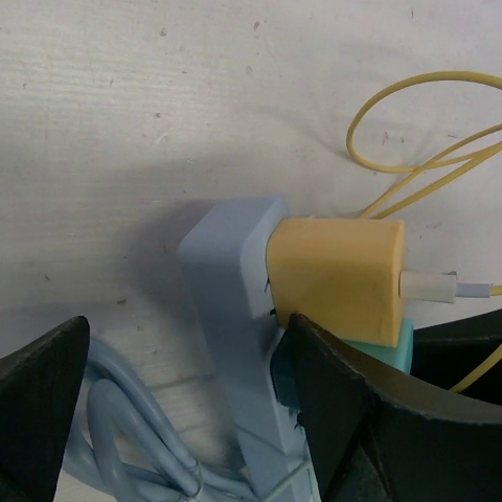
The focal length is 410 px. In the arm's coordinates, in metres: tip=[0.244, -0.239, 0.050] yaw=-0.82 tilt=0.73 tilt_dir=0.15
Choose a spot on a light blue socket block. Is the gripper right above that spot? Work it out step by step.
Light blue socket block: pixel (222, 253)
Where the gripper would land: (150, 288)
Gap right in the picture ≈ 0.008 m
Gap up in the picture ≈ 0.027 m
Picture right, in the arm's axes = (cos(yaw), sin(yaw)) = (cos(-0.82), sin(-0.82)) = (0.682, -0.731)
Picture up, in the arm's axes = (-sin(yaw), cos(yaw)) = (0.731, 0.682)
Move = gap right × picture right + gap up × picture up = 0.008 × (0.682, -0.731) + 0.027 × (0.731, 0.682) = (0.025, 0.013) m
New position = tip + move = (0.244, -0.239) + (0.025, 0.013) = (0.269, -0.226) m
Distance to move = √(0.025² + 0.013²) = 0.028 m
Lined up (within 0.02 m)? 0.028 ≥ 0.02, so no
